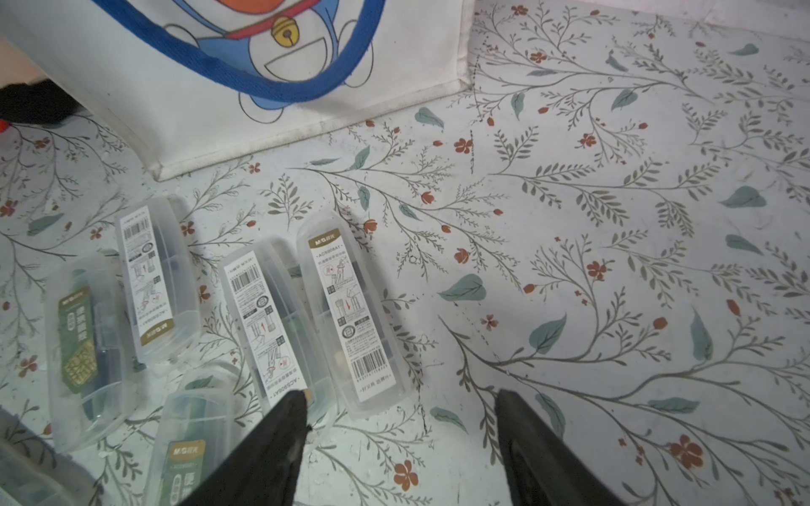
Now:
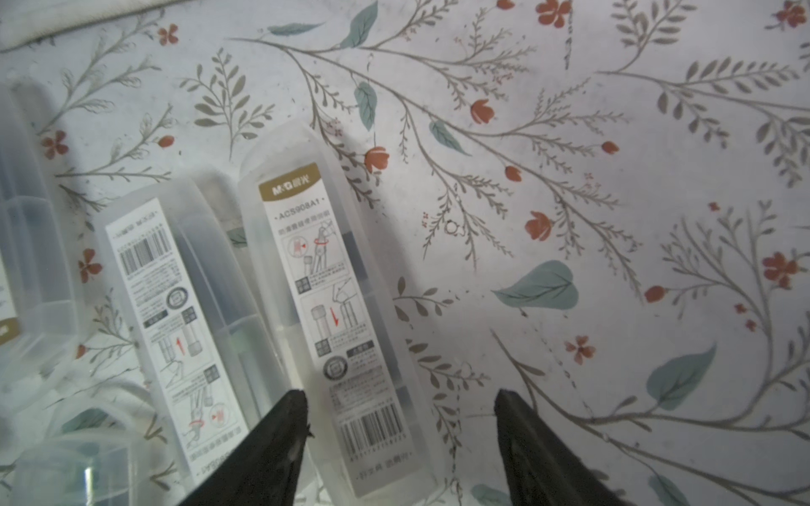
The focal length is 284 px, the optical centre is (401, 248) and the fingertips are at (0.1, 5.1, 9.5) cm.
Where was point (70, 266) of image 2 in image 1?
[196, 293]
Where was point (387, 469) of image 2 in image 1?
[377, 385]
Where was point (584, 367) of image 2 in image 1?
[492, 332]
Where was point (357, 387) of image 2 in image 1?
[360, 341]
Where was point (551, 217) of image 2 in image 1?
[468, 250]
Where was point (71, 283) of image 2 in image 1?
[197, 301]
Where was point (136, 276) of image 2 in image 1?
[240, 291]
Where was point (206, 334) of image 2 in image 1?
[278, 319]
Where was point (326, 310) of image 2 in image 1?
[343, 301]
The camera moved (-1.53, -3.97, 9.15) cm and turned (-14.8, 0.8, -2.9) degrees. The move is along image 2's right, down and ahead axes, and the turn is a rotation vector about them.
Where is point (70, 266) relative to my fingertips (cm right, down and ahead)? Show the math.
In image 1: (196, 293)
Lens distortion: small
Without the rotation = (196, 293) rotated by (14.8, -0.8, 2.9) degrees = (190, 209)
Shift in x = 190 - 70 = 120 px
Pixels from centre = 190 - 401 = -211 px
Depth = (focal length · move right - pixels from centre · move ahead) / shift = (284 · (-1.53) - (-211) · 9.15) / 120 = (-434.52 - (-1930.65)) / 120 = 1496.13 / 120 = 12.5 cm
Right of the camera = (x - centre x) · depth / focal length = (70 - 401) · 12.5 / 284 = -14.6 cm
Down from the camera = (y - centre y) · depth / focal length = (266 - 248) · 12.5 / 284 = 0.8 cm
From the fingertips = (right, down, depth) - fingertips = (-14.6, 0.8, 12.5) - (0.1, 5.1, 9.5) = (-14.7, -4.3, 3.0) cm
Between the fingers? no
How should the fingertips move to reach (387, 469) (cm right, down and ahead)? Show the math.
In image 1: (377, 385)
Lens distortion: small
Without the rotation = (377, 385) rotated by (14.8, -0.8, 2.9) degrees = (371, 302)
Shift in y = 302 - 469 = -167 px
Pixels from centre = 302 - 248 = 54 px
Depth = (focal length · move down - pixels from centre · move ahead) / shift = (284 · (-3.97) - 54 · 9.15) / (-167) = (-1127.48 - 494.1) / (-167) = -1621.58 / (-167) = 9.7 cm
Right of the camera ≈ -0.5 cm
Down from the camera ≈ 7.1 cm
From the fingertips = (right, down, depth) - fingertips = (-0.5, 7.1, 9.7) - (0.1, 5.1, 9.5) = (-0.6, 2.0, 0.2) cm
Between the fingers? no
